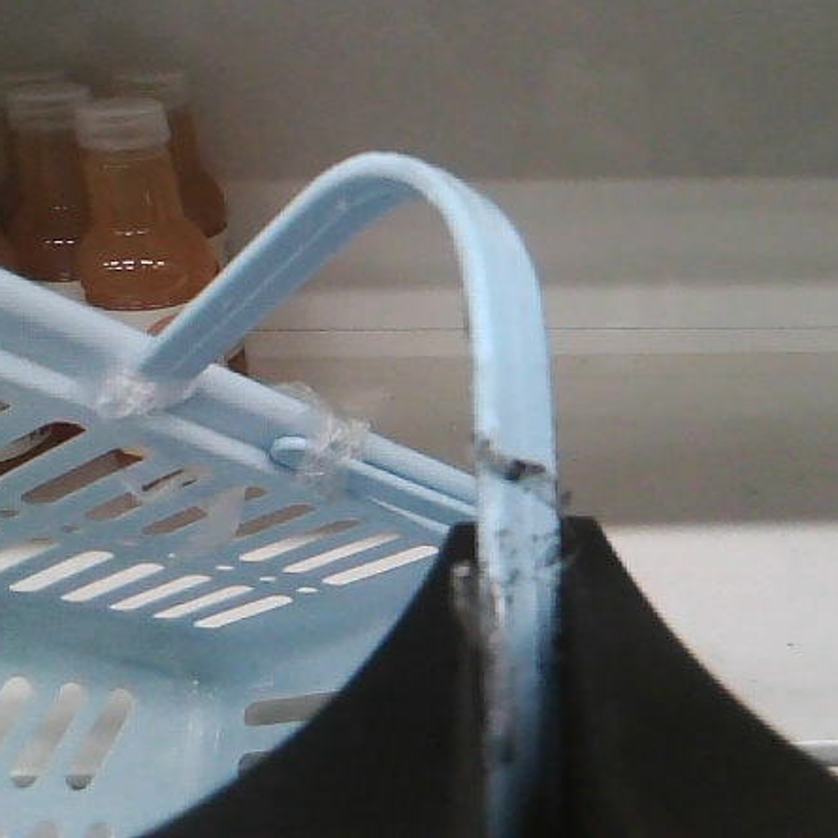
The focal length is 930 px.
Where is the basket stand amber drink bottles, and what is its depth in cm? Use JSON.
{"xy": [123, 217], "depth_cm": 39.8}
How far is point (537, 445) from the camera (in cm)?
10.4
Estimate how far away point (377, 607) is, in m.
0.286
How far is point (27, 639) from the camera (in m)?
0.285
